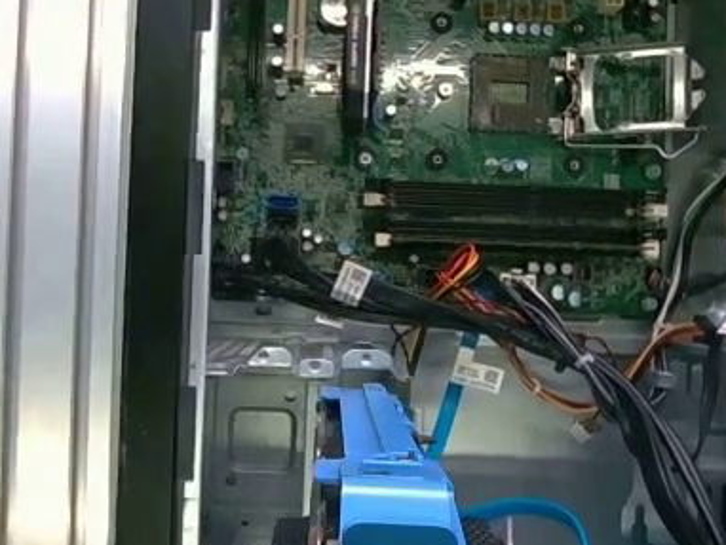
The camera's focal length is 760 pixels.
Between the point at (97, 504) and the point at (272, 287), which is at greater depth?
the point at (97, 504)

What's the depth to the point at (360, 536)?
about 4.7 inches

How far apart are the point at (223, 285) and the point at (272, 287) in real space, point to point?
about 2.1 inches

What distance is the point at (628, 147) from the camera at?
about 16.1 inches

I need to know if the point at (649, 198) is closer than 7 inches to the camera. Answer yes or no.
no

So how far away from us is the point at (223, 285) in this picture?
about 15.8 inches

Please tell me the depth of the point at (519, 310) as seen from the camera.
about 14.2 inches

